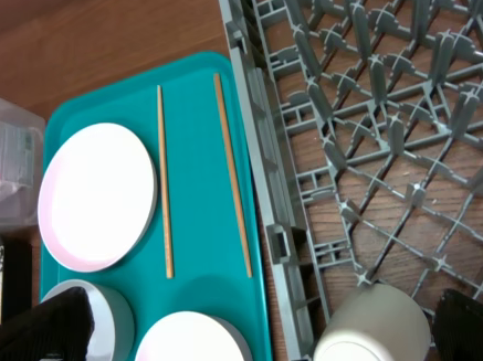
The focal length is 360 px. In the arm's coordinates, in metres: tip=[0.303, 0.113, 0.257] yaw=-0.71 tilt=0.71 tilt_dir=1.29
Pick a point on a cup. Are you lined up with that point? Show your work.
Cup: at (373, 332)
Where the gripper would land if lowered straight down: (354, 267)
Offset right in the picture ≈ 0.019 m
Offset up in the picture ≈ -0.035 m
Picture right, in the arm's axes = (cos(yaw), sin(yaw)) = (cos(-0.71), sin(-0.71)) = (0.758, -0.652)
Picture up, in the arm's axes = (-sin(yaw), cos(yaw)) = (0.652, 0.758)
Move = offset right · picture right + offset up · picture up = 0.019 · (0.758, -0.652) + (-0.035) · (0.652, 0.758) = (-0.008, -0.039) m
New position = tip + move = (0.303, 0.113) + (-0.008, -0.039) = (0.295, 0.074) m
Length of the move = √((-0.008)² + (-0.039)²) = 0.040 m
Lined up (within 0.02 m)? 0.040 ≥ 0.02, so no
